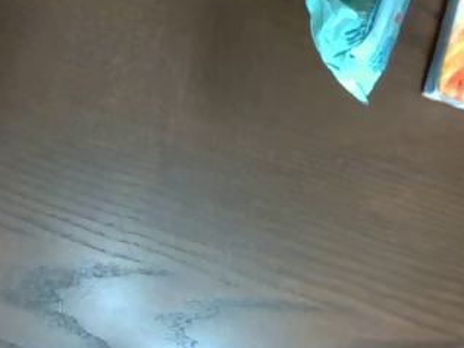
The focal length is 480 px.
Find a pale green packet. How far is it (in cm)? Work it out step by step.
Pixel: (360, 6)
Edges: (306, 1), (397, 33)
Size in the image = sqrt((397 - 306)^2 + (33 - 1)^2) = 96 px
Real size: about 5.6 cm
Depth = focal length * real size / size in the image = 480 * 5.6 / 96 = 28.0 cm
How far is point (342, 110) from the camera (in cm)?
30.5
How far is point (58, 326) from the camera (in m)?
0.307
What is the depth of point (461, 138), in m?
0.318
